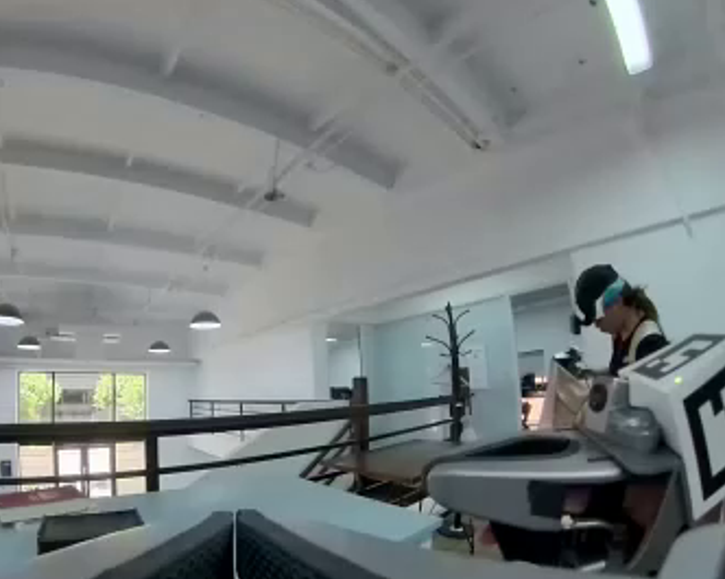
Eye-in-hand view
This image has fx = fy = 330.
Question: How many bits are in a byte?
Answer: Eight bits

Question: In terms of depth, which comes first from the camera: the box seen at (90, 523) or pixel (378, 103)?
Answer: the box seen at (90, 523)

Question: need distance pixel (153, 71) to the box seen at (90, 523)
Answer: approx. 3.24 metres

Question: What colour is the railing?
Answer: The railing is black.

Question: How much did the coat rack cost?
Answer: I can't tell the coat rack's price from the photo.

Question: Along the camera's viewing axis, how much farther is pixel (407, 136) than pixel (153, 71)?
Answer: approx. 1.61 metres

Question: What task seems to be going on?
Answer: Someone in a cap seems to be working with some equipment, but the exact task isn't clear.

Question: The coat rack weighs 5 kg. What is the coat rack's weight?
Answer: 5 kg

